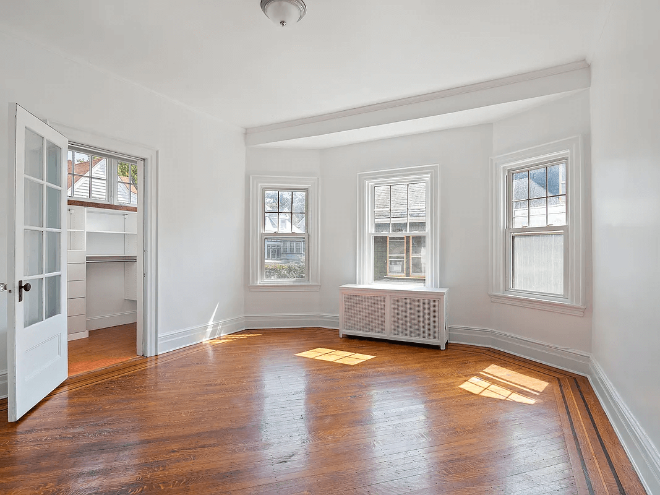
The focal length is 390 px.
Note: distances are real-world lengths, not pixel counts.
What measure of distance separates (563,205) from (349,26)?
2.75 meters

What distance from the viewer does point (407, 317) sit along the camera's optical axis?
4855 mm

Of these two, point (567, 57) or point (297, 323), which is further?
point (297, 323)

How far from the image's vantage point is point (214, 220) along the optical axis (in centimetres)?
519

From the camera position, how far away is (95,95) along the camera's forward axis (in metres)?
3.80

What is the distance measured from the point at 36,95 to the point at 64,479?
9.95 feet

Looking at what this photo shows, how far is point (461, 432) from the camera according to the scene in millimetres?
2542

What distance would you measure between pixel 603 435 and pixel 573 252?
1837 mm

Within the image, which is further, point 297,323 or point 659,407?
point 297,323

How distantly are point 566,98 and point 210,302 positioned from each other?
4.66 meters

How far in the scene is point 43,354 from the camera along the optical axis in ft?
10.3

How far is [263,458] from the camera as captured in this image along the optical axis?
2249 millimetres

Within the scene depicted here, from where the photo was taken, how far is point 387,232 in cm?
543

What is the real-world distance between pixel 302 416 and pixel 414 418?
0.80 m

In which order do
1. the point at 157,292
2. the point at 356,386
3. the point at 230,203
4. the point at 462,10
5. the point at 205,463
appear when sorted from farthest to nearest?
1. the point at 230,203
2. the point at 157,292
3. the point at 356,386
4. the point at 462,10
5. the point at 205,463

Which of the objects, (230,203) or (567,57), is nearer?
(567,57)

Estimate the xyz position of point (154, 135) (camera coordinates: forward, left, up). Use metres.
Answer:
(4.37, 1.95, 1.24)

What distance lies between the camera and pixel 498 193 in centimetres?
455

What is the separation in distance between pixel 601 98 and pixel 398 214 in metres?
2.71

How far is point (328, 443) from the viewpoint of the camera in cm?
241

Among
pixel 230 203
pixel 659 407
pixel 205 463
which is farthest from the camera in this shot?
pixel 230 203

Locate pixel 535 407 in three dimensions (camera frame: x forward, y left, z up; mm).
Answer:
(2927, -1559, -1212)

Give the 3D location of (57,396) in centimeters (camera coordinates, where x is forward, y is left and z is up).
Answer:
(320, 221, -121)
